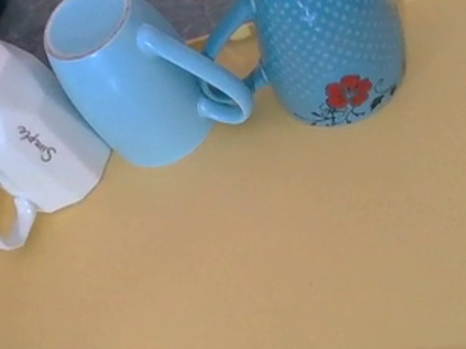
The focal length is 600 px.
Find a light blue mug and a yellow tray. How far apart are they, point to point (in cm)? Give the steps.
Light blue mug: pixel (126, 73), depth ~ 33.1 cm
Yellow tray: pixel (440, 248), depth ~ 30.0 cm
Offset across the image ~ 18.7 cm
Depth offset = 33.1 - 30.0 = 3.1 cm
Total distance = sqrt(offset across the image**2 + depth offset**2) = sqrt(18.7**2 + 3.1**2) = 19.0 cm
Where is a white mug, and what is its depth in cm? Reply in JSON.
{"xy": [2, 111], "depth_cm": 34.1}
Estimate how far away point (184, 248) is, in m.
0.363
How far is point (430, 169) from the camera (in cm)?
32.1
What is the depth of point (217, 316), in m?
0.334
